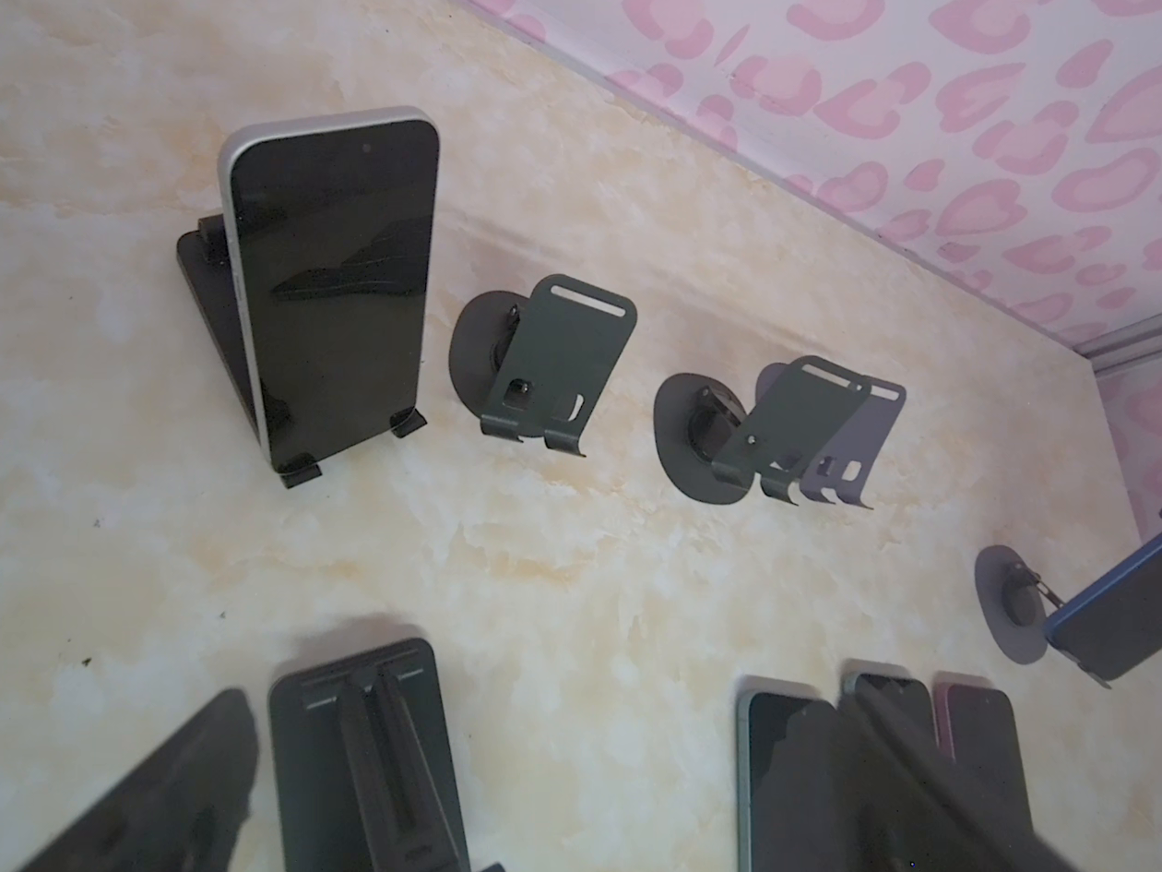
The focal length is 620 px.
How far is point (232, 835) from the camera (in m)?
0.087
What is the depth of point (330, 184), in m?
0.195
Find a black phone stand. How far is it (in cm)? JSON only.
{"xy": [690, 412], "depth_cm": 40.9}
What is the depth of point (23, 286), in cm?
26.8
